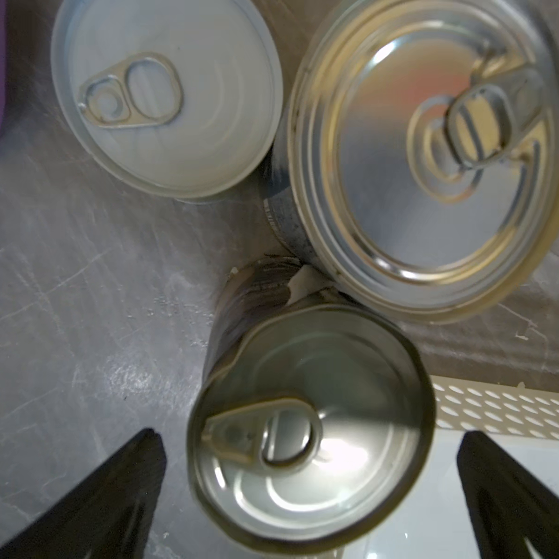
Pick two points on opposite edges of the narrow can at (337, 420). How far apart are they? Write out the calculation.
Physical span ≈ 7.2 cm
Edges: (202, 387), (431, 443)
Apparent span = √((431 - 202)² + (443 - 387)²) = 236 px
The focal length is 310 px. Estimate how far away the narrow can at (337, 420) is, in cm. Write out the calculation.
Depth = focal length × physical span / apparent span = 310 × 7.2 / 236 = 9.5 cm
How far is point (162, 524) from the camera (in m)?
0.198
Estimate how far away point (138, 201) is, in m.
0.168
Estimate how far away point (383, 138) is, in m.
0.082
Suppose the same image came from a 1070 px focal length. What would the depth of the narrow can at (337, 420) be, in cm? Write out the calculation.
Depth = focal length × physical span / apparent span = 1070 × 7.2 / 236 = 32.6 cm
